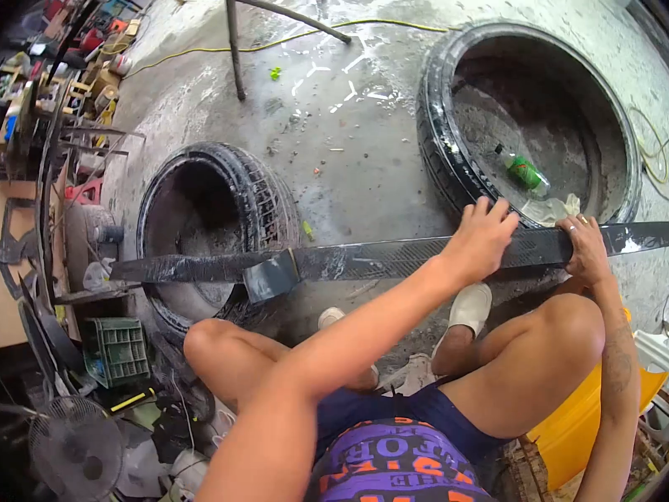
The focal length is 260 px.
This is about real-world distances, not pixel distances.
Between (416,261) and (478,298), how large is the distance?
1.025 ft

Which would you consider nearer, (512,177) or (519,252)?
(519,252)

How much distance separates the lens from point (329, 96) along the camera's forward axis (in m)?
0.739

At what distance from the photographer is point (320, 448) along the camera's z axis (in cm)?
38.9

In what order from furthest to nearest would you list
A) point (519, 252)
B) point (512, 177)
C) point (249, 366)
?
1. point (512, 177)
2. point (249, 366)
3. point (519, 252)

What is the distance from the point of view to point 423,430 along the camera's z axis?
32.4cm

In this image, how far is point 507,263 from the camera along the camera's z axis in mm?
345

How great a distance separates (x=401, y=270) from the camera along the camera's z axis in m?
0.405

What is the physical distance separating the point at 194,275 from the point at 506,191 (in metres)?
0.852

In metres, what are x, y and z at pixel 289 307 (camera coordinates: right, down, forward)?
(-0.142, 0.179, 0.788)

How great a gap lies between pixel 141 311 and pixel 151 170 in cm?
76.0

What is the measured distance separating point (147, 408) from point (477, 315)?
1574 mm

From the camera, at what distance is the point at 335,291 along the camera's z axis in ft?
2.427

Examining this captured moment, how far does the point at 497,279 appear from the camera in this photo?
1.959ft

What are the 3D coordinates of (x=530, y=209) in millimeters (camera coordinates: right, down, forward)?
(556, -118, 569)

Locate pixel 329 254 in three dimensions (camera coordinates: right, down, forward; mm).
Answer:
(-9, 6, 448)

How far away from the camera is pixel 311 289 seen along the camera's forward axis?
762 millimetres

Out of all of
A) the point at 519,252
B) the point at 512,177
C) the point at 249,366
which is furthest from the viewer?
the point at 512,177

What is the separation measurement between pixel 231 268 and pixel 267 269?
0.312ft

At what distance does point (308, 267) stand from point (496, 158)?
595mm

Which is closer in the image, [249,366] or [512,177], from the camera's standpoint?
[249,366]

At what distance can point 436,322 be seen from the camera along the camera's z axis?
2.169 ft
